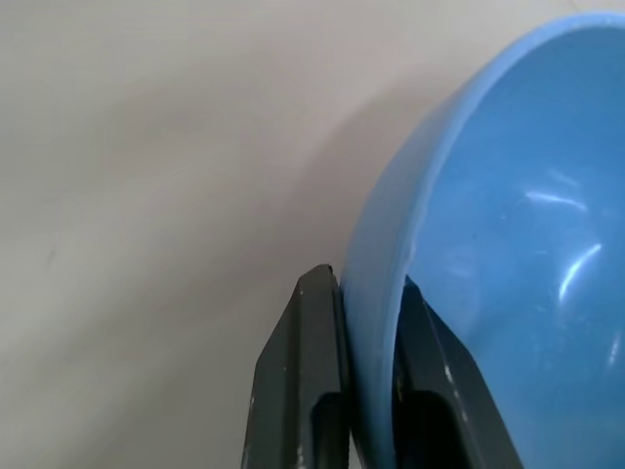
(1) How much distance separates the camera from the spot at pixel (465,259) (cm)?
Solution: 12.2 cm
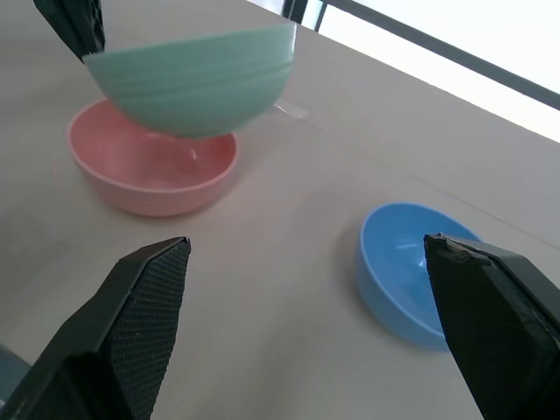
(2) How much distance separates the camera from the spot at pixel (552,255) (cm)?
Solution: 41.4 cm
